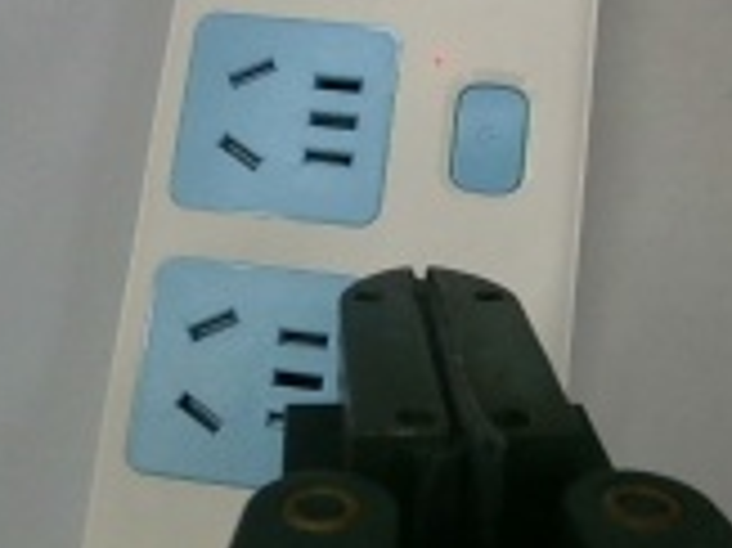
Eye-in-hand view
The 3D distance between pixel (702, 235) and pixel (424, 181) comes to 6 cm.
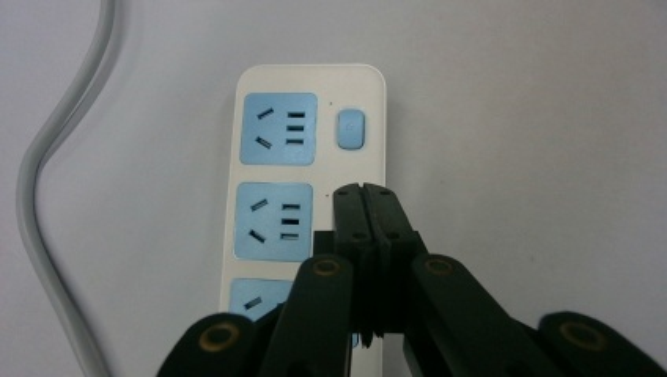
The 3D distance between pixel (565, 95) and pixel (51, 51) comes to 30 cm.
